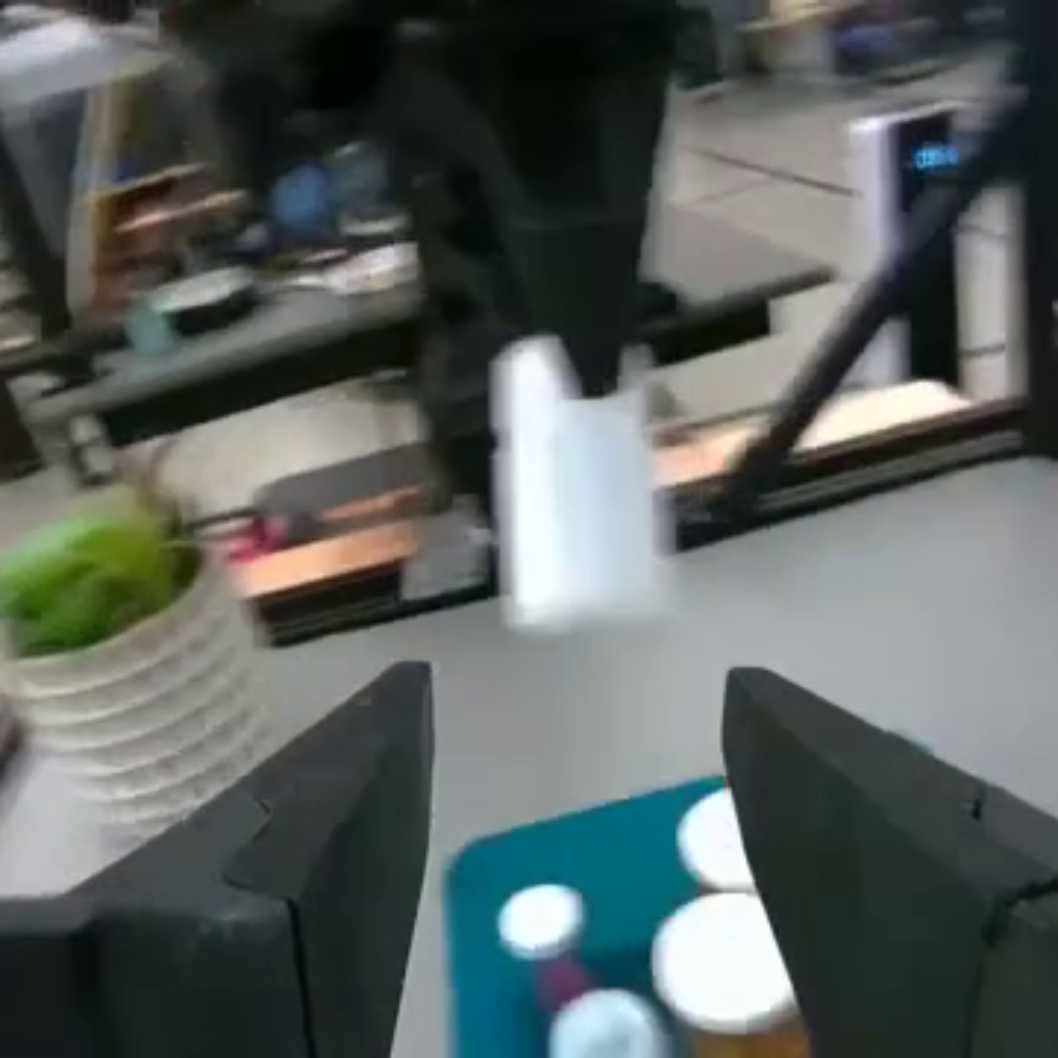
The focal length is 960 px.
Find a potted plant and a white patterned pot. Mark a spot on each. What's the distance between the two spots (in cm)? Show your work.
Potted plant: pixel (119, 606), depth ~ 47.9 cm
White patterned pot: pixel (139, 709), depth ~ 47.3 cm
Offset across the image ~ 5.2 cm
Depth offset = 47.9 - 47.3 = 0.6 cm
Total distance = sqrt(offset across the image**2 + depth offset**2) = sqrt(5.2**2 + 0.6**2) = 5.2 cm
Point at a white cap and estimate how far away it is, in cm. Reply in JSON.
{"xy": [712, 853], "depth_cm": 32.5}
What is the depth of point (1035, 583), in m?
0.509
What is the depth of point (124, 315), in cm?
96.1
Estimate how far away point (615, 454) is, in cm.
19.5
